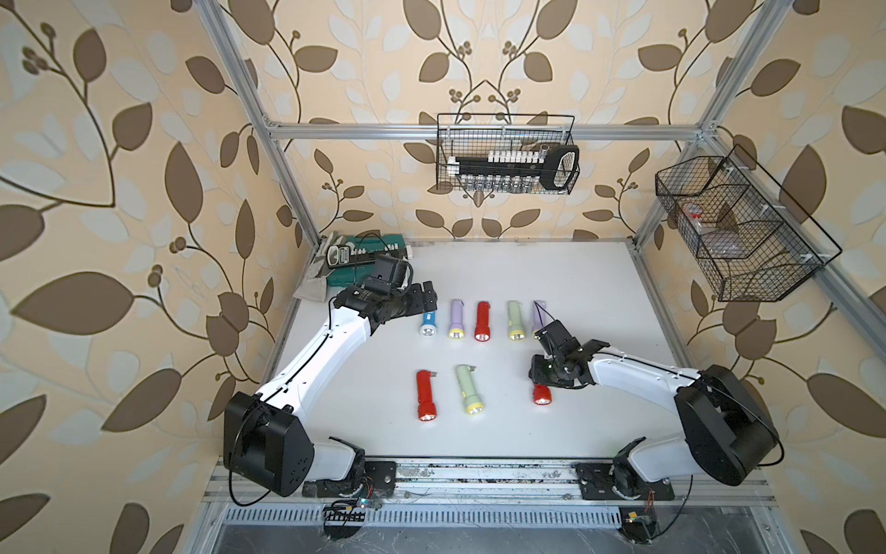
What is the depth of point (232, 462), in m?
0.433
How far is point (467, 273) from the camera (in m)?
1.214
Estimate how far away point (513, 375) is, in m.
0.915
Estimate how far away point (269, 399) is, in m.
0.425
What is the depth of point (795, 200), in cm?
66.3
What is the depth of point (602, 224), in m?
1.204
